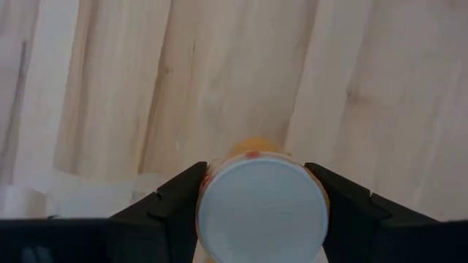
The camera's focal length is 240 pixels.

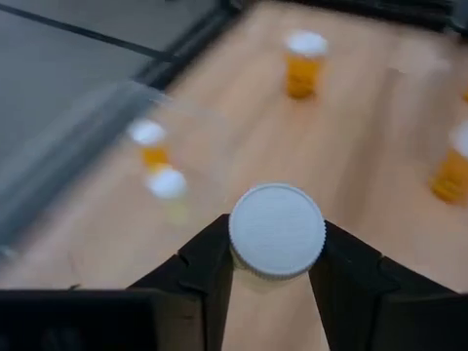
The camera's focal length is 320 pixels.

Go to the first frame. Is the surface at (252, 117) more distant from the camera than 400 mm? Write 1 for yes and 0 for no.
0

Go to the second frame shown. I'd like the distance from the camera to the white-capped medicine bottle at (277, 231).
83 mm.

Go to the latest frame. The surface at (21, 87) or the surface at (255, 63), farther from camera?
The surface at (21, 87).

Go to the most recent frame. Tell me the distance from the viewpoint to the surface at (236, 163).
329 mm.

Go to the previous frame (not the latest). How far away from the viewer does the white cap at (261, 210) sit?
81 mm.

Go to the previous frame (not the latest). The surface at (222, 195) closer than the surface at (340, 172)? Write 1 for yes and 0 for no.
1

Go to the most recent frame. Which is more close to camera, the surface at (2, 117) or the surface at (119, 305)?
The surface at (119, 305).

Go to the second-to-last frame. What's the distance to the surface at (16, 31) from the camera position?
241 mm.

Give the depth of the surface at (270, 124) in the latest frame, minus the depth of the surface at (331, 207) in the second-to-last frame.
281 mm.

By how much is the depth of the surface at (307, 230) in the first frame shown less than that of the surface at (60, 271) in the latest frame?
186 mm.

